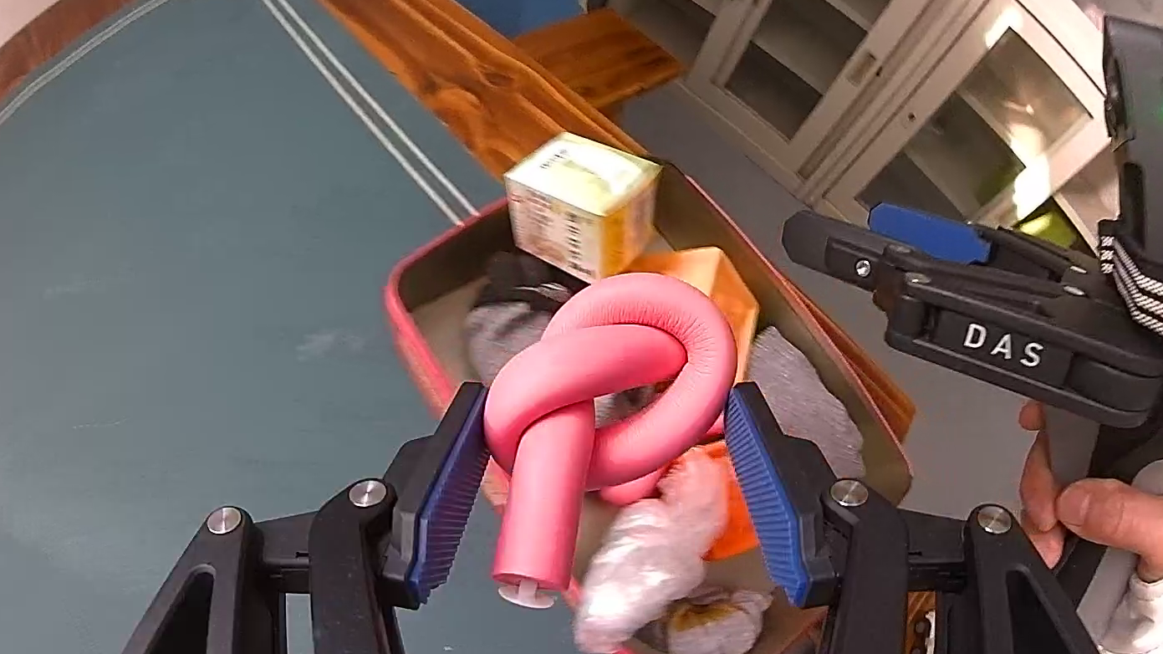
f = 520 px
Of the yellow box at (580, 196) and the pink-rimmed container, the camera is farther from the pink-rimmed container.
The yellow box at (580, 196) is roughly 0.071 metres across.
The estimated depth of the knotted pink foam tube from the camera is 0.121 metres.
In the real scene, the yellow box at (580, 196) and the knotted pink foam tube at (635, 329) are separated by 0.098 metres, point to point.
